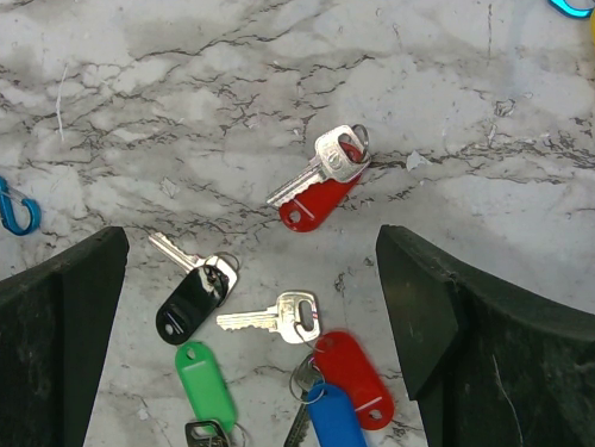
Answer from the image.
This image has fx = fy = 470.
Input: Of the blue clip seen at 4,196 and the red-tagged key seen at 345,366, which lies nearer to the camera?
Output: red-tagged key
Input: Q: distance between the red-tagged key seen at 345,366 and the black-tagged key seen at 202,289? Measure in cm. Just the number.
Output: 7.8
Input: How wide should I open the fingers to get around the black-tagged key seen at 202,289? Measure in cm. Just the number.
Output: 2.2
